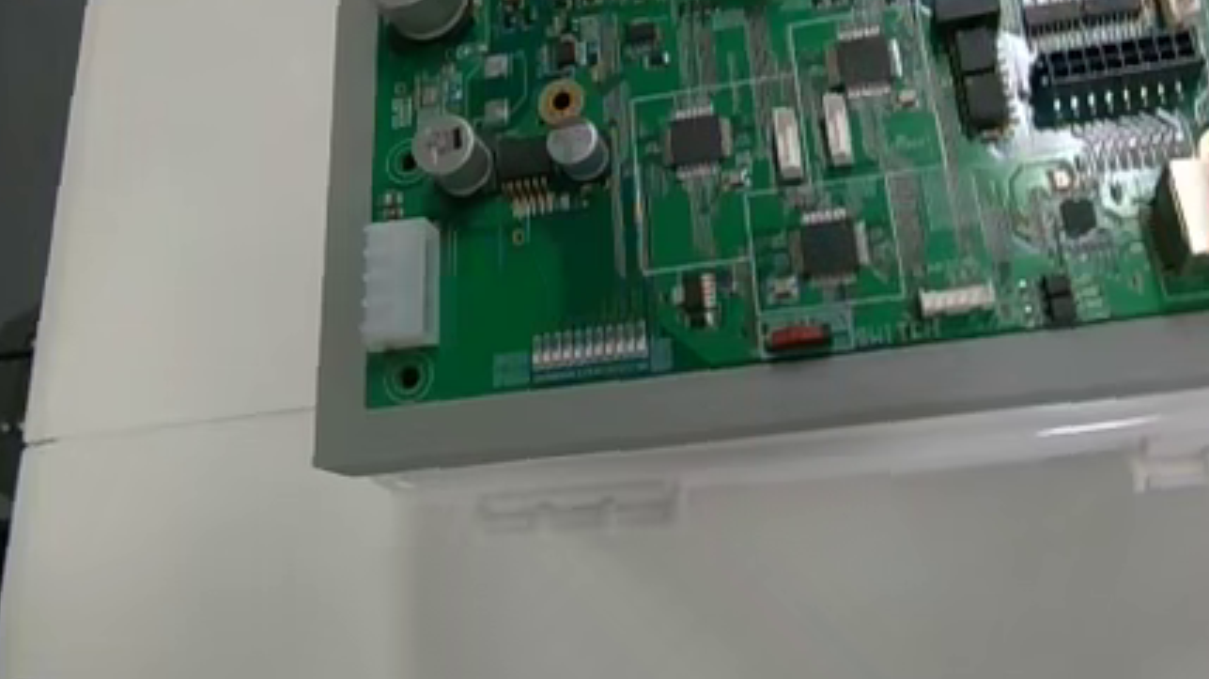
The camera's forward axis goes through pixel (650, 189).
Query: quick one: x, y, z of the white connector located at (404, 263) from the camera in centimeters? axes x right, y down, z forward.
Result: -4.6, 1.4, 20.8
